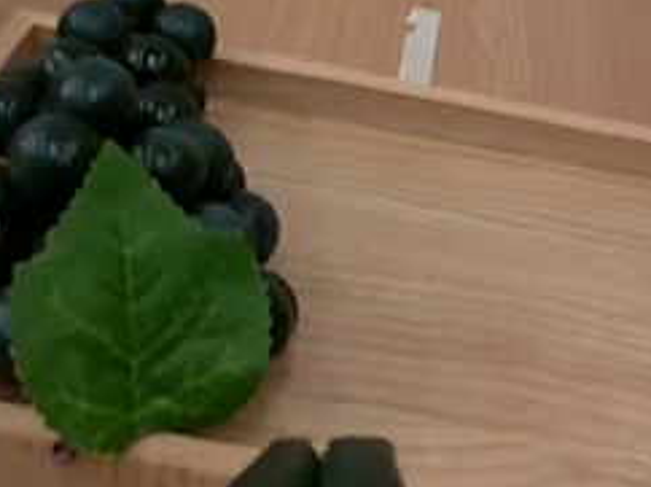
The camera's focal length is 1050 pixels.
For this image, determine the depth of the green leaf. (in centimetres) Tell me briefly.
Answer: Somewhere near 21.6 cm.
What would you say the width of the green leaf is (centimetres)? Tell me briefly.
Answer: I'd estimate 5.3 cm.
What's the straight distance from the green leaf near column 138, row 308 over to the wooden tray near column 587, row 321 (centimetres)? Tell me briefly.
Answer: Roughly 13.0 cm.
